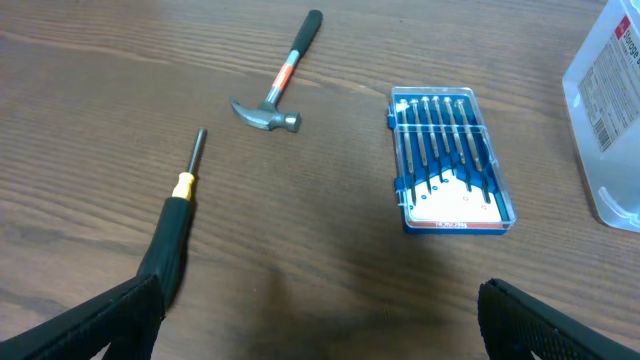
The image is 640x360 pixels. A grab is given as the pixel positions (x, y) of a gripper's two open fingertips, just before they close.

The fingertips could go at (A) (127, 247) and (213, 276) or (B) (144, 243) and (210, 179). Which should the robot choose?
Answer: A

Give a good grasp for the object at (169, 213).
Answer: [[145, 233], [204, 230]]

